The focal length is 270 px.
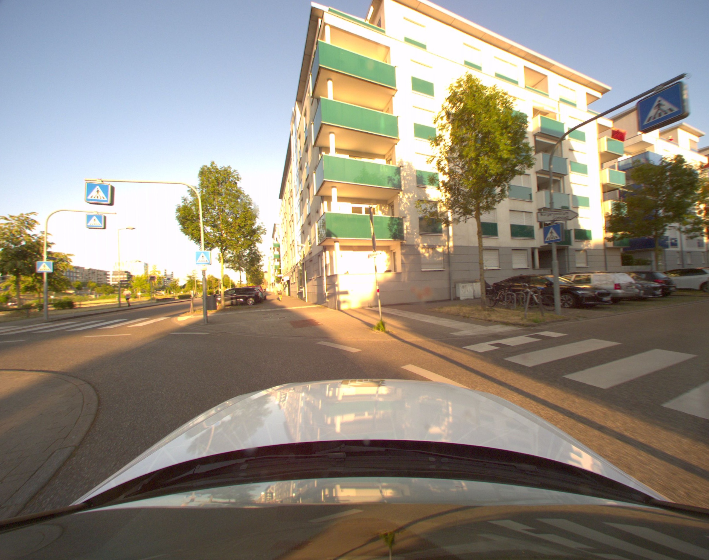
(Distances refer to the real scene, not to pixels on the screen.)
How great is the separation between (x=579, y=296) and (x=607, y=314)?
153 cm

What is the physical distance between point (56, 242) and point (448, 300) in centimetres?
2623

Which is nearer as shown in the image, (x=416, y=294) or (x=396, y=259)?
(x=416, y=294)

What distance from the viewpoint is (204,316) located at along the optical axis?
1422 centimetres

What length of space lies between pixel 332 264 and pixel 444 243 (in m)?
7.00

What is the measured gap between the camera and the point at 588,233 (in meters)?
22.5

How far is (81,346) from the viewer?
7.29 m

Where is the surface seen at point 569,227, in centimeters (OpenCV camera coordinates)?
(1701, -404, 2145)

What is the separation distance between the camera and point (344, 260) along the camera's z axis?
15.3 metres

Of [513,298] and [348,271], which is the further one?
[348,271]

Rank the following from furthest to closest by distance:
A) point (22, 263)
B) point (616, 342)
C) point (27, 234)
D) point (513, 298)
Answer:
point (27, 234), point (22, 263), point (513, 298), point (616, 342)

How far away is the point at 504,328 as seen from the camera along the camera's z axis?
7441 millimetres

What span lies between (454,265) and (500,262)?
4.15m

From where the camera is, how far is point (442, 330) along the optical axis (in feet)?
24.7

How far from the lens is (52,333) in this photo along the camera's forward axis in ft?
33.2

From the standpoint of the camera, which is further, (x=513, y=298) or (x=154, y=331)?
(x=513, y=298)

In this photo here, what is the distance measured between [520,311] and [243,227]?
17549mm

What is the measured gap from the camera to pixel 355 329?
8002mm

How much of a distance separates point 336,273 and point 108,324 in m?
10.7

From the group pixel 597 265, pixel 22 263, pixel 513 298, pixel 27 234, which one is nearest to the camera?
pixel 513 298

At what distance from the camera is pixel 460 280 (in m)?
16.6

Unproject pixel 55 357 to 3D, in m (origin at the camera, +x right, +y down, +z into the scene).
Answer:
(-7.06, 1.81, 6.16)

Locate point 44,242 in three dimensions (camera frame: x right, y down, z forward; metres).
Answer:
(-20.75, -2.36, 17.47)
